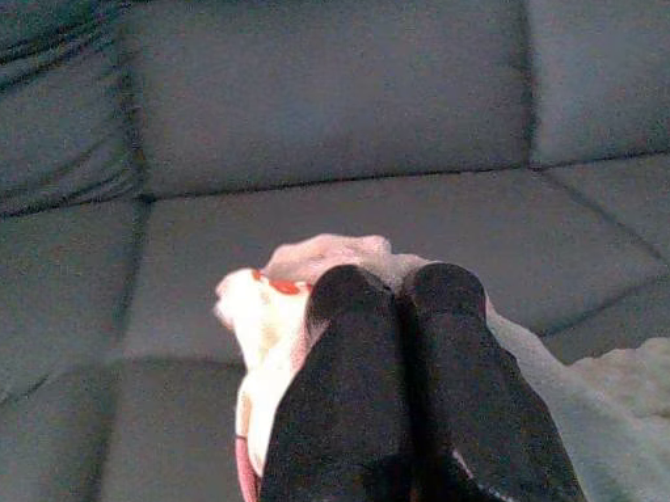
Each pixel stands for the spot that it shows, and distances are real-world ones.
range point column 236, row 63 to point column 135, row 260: 28 centimeters
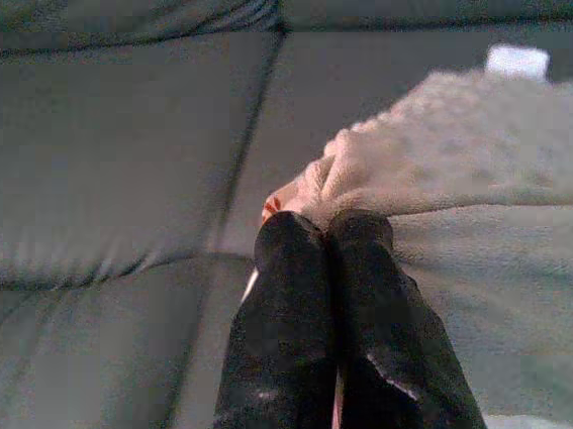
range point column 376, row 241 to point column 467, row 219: 4 centimeters
